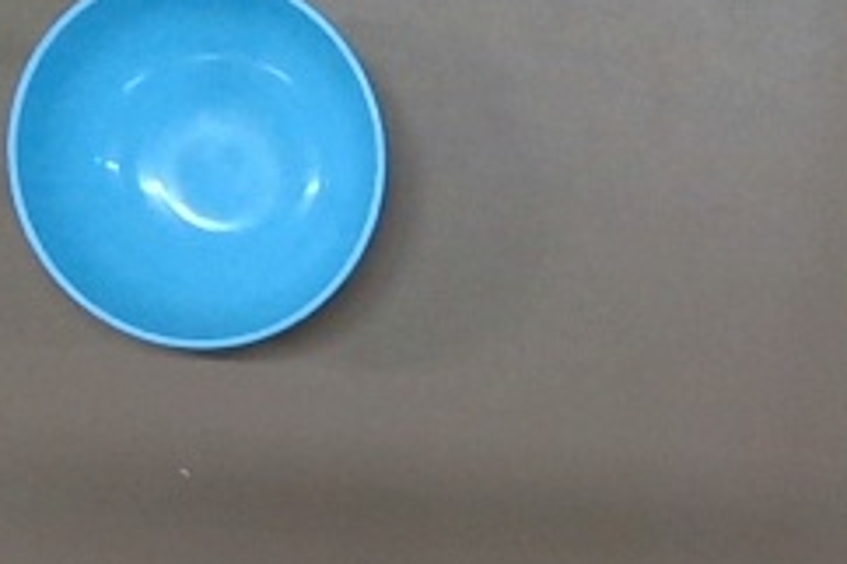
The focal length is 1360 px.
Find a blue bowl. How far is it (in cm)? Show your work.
Location: (190, 117)
Opposite edges: (8, 157), (383, 157)
Apparent size = 383 - 8 = 375 px
Actual size ≈ 13.4 cm
Distance = focal length × actual size / apparent size = 1360 × 13.4 / 375 = 48.6 cm
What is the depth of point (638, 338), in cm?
54.3
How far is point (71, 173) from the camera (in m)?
0.501
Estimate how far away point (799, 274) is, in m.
0.539
